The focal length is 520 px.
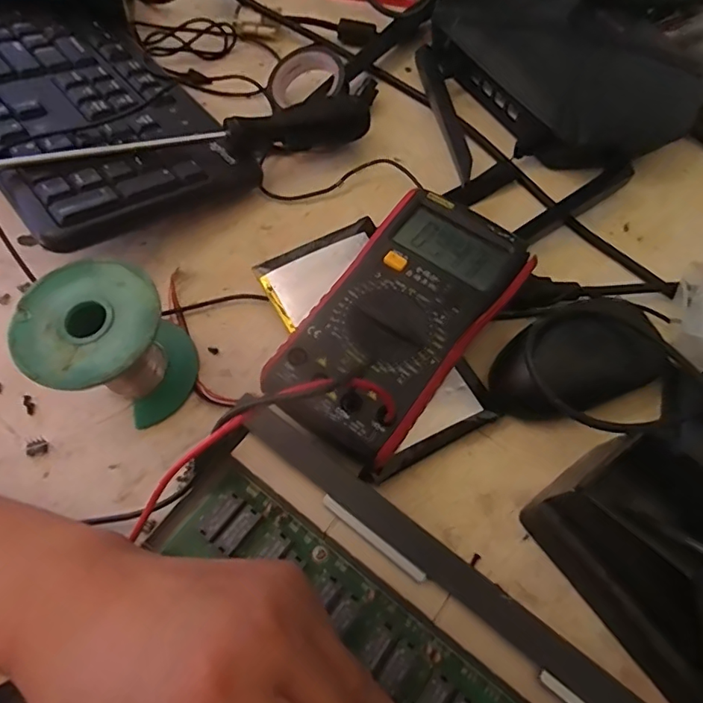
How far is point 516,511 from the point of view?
0.275 metres

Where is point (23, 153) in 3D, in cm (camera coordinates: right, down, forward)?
(-19.7, -11.9, 31.0)

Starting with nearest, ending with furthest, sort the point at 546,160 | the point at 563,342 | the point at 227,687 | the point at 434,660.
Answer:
the point at 227,687
the point at 434,660
the point at 563,342
the point at 546,160

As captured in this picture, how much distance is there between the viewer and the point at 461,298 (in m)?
0.287

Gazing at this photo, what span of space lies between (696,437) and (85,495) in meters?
0.325

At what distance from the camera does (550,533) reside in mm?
255

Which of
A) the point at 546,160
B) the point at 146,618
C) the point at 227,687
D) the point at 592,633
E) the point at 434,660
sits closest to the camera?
the point at 227,687

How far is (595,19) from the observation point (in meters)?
0.424

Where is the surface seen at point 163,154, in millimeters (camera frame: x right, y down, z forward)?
(-121, -127, 333)

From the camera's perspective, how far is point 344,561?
0.255 metres

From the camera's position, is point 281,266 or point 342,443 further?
point 281,266

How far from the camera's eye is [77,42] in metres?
0.384

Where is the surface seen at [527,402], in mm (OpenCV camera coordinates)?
(100, 29, 293)

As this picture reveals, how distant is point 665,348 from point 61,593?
320 mm

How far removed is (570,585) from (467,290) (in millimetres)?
161

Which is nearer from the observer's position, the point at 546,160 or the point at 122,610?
the point at 122,610

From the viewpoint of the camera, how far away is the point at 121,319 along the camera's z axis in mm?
246

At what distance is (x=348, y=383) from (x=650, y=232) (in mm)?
262

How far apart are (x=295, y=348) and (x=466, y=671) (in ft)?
0.560

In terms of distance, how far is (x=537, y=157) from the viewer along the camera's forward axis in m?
0.391

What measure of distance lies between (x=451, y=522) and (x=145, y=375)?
18.3 cm

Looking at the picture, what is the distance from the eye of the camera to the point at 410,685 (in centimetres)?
22.4

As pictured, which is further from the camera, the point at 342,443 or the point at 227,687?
the point at 342,443
